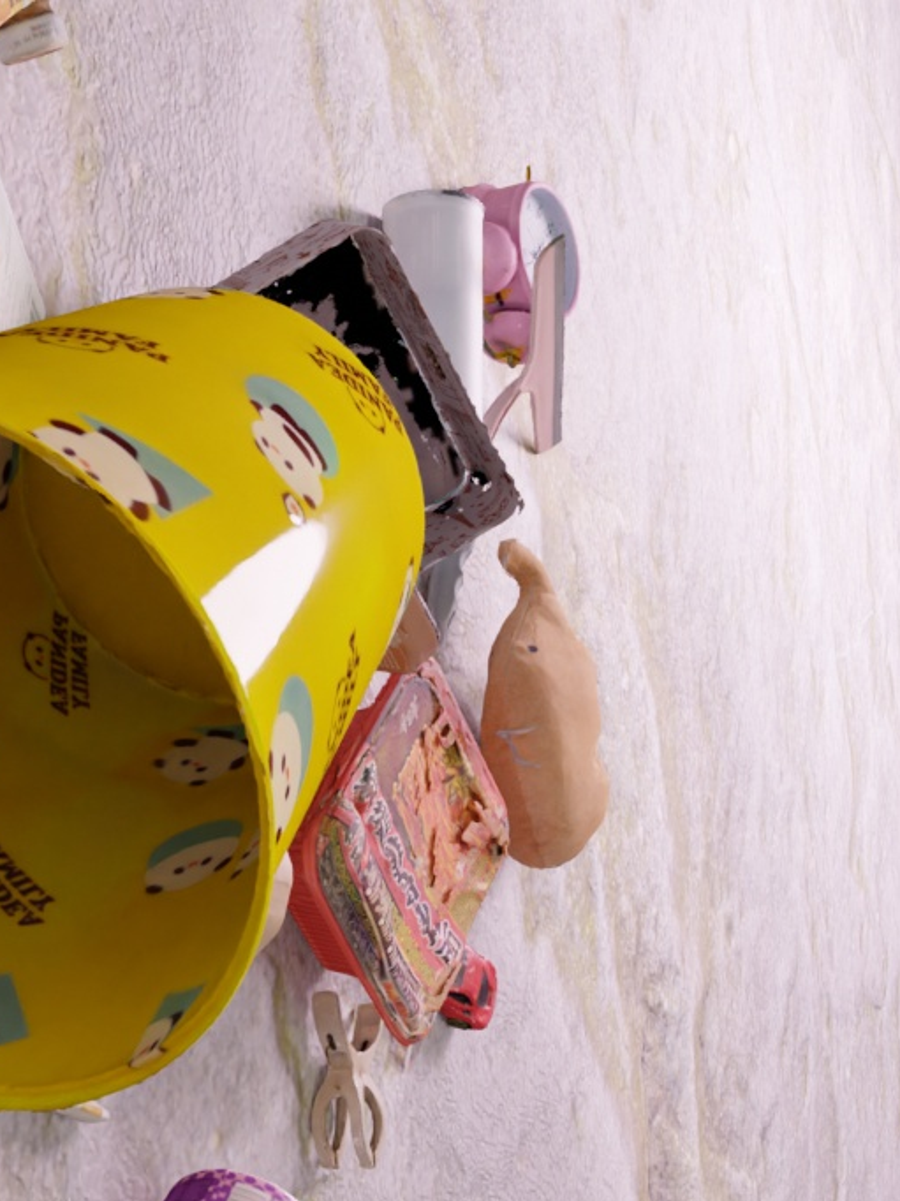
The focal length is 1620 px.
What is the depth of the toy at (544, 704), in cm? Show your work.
Edges: (512, 538), (550, 869)
True span parallel to the image plane: about 22.8 cm
Apparent span = sqrt((550 - 512)^2 + (869 - 538)^2) = 333 px
Depth = focal length * true span / apparent span = 1620 * 22.8 / 333 = 110.9 cm
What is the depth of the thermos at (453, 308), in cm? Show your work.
Edges: (473, 198), (473, 406)
True span parallel to the image plane: about 13.4 cm
Apparent span = 406 - 198 = 208 px
Depth = focal length * true span / apparent span = 1620 * 13.4 / 208 = 104.4 cm
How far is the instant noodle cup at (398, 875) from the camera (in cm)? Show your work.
Edges: (432, 661), (400, 1045)
True span parallel to the image plane: about 22.2 cm
Apparent span = sqrt((432 - 400)^2 + (1045 - 661)^2) = 385 px
Depth = focal length * true span / apparent span = 1620 * 22.2 / 385 = 93.4 cm
